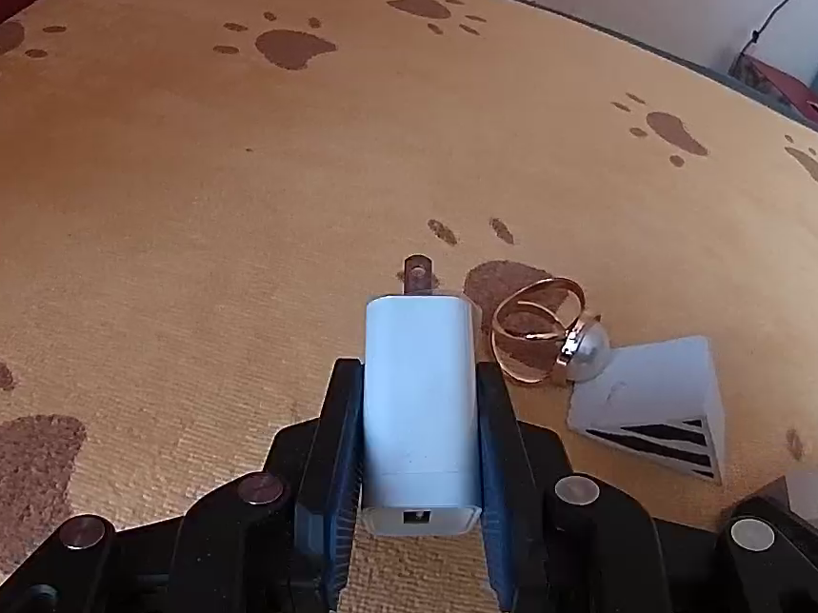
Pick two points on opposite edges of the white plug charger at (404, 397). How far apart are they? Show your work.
Real span ≈ 2.0 cm
Edges: (364, 397), (474, 397)
Apparent span = 474 - 364 = 110 px
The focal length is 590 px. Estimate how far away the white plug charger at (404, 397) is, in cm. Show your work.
Depth = focal length · real span / apparent span = 590 · 2.0 / 110 = 10.7 cm
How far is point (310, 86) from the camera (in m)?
0.256
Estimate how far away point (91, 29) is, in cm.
25.4
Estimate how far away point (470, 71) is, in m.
0.305
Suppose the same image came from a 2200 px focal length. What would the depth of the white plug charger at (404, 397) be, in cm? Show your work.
Depth = focal length · real span / apparent span = 2200 · 2.0 / 110 = 40.0 cm
